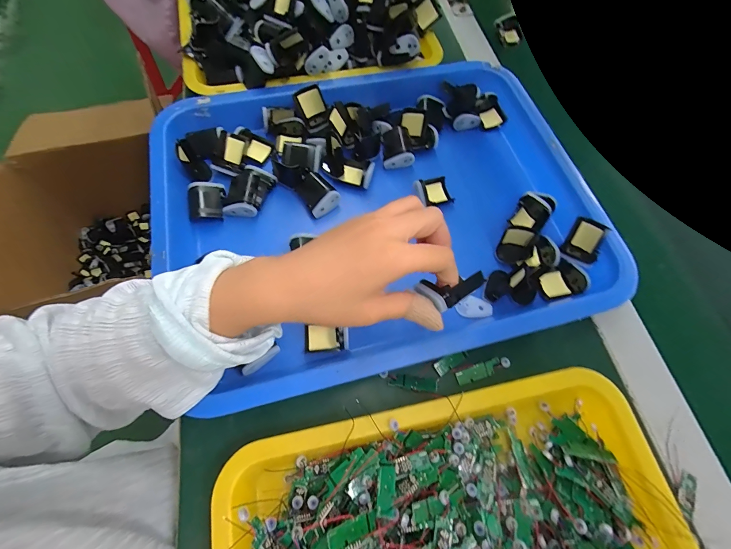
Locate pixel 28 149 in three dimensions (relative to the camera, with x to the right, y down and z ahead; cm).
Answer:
(-81.3, -30.0, 77.6)

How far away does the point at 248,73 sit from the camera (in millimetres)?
366

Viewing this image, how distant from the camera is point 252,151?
380 mm

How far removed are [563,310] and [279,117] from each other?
360 millimetres

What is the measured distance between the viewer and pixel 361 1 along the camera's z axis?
0.38 metres

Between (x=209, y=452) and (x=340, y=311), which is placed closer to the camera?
(x=340, y=311)

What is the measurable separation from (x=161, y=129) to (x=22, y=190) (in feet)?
2.72

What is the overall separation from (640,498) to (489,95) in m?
0.43

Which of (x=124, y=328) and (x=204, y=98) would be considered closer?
(x=124, y=328)

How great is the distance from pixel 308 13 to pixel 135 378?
1.374ft

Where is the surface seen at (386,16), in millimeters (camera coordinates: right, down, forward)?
(25, -309, 386)

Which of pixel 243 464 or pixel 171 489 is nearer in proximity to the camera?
pixel 243 464

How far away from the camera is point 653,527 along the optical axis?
0.24 meters

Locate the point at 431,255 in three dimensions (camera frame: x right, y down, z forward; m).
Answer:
(0.040, -0.012, 0.195)

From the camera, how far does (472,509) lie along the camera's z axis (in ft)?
0.79

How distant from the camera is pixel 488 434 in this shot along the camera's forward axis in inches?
10.53

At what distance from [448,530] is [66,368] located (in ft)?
0.90

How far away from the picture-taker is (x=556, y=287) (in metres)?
0.32

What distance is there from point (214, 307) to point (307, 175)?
0.21 m

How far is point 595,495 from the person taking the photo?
0.816ft

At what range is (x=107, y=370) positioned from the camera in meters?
0.21

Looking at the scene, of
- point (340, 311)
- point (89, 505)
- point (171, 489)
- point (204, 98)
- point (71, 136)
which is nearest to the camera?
point (340, 311)

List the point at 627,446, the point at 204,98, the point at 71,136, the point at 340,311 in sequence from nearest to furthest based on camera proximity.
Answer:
1. the point at 340,311
2. the point at 627,446
3. the point at 204,98
4. the point at 71,136
